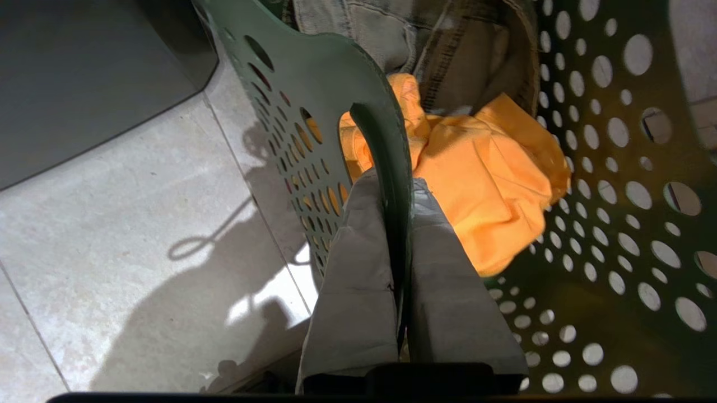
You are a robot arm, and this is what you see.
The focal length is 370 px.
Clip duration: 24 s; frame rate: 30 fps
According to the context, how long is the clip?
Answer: 24 seconds
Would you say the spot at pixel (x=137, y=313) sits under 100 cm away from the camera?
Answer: yes
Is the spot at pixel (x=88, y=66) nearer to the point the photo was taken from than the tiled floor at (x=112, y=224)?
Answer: yes
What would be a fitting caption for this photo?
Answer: A gripper holds the rim of a green laundry basket with clothes inside.
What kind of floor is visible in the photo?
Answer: The floor is covered in pale tiles with thin dark joints.
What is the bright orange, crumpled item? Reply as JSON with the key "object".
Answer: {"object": "piece of cloth"}
